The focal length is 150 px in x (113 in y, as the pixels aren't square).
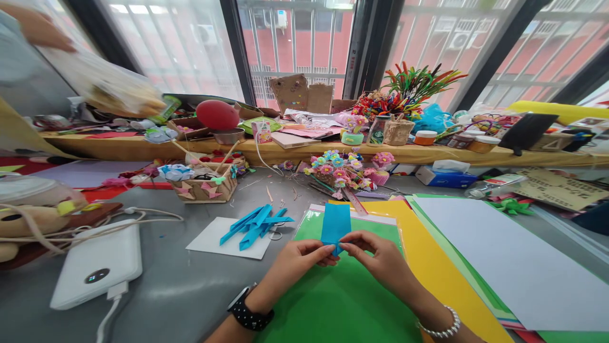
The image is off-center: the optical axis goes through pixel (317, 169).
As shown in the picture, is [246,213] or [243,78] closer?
[246,213]

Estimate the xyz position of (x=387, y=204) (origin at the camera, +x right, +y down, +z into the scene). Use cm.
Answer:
(18.8, 12.5, 40.2)

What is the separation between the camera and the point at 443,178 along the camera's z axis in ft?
1.667

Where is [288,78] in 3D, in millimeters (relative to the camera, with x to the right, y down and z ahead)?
(-170, -708, 888)

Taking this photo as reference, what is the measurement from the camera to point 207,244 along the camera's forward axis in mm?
278

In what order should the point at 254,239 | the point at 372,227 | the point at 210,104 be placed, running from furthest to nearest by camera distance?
the point at 210,104, the point at 372,227, the point at 254,239

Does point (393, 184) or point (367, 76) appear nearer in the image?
point (393, 184)

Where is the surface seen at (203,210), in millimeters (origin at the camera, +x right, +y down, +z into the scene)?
(-269, 131, 356)

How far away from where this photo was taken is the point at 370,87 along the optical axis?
0.889m

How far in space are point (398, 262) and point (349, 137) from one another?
16.48 inches

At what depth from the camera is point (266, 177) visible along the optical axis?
20.19 inches

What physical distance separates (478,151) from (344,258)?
2.003 ft

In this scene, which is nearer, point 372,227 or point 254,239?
point 254,239

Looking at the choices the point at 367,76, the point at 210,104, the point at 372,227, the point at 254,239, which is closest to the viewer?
the point at 254,239

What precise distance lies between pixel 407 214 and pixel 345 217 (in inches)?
7.85

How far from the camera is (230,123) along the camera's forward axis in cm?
47.9

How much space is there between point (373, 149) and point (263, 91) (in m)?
0.957

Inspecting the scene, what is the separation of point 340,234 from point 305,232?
4.42 inches

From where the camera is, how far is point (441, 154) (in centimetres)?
51.7

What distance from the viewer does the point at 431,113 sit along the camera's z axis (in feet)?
1.963

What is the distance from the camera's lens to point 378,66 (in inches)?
32.63

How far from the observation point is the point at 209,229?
1.012 ft

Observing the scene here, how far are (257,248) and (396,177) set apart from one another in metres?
0.549
